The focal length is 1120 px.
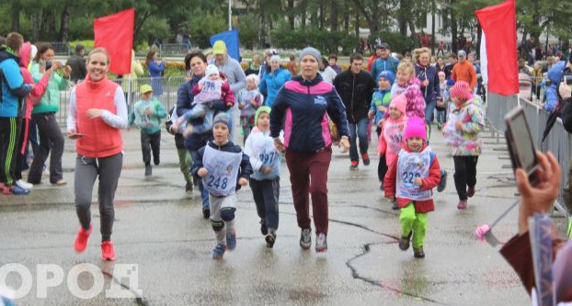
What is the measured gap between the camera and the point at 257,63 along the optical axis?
20.7 metres

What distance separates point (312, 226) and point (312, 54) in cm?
204

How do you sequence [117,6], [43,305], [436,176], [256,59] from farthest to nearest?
[117,6]
[256,59]
[436,176]
[43,305]

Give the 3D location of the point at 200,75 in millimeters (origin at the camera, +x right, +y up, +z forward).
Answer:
(-915, 831, 12061)

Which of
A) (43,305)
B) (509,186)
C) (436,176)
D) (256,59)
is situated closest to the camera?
(43,305)

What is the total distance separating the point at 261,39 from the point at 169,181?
204 feet

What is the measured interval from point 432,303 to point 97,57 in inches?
135

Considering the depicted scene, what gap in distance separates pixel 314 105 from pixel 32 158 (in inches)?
281

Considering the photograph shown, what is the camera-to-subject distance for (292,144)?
9755mm

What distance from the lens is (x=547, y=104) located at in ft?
46.8

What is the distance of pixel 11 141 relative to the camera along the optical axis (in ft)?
44.0

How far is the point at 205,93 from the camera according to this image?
11.9 meters

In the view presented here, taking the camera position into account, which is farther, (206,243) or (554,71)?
(554,71)

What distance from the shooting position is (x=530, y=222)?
2885mm

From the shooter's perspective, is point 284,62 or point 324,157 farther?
point 284,62

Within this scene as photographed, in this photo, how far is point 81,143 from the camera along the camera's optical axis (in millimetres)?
9243

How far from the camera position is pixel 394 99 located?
13041 millimetres

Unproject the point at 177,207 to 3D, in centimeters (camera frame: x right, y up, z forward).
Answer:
(-119, -60, 1237)

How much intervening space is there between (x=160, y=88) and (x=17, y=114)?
11.6m

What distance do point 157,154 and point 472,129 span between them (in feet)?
17.4

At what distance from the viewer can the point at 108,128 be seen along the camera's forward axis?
9222mm

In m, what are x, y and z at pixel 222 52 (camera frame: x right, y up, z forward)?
(-0.80, 1.26, 14.07)

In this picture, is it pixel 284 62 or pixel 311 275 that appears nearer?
pixel 311 275
